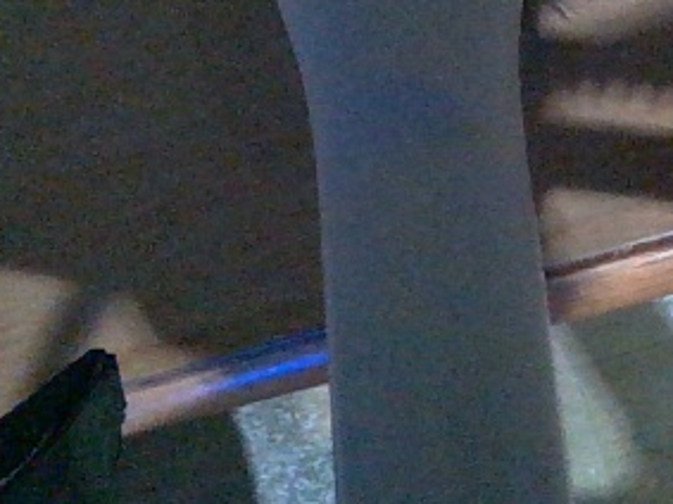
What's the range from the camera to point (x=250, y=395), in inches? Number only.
7.0
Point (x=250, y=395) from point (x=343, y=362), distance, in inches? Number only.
3.0
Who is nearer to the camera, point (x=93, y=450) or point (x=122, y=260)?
point (x=93, y=450)
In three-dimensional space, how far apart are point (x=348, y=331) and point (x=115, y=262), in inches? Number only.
3.5
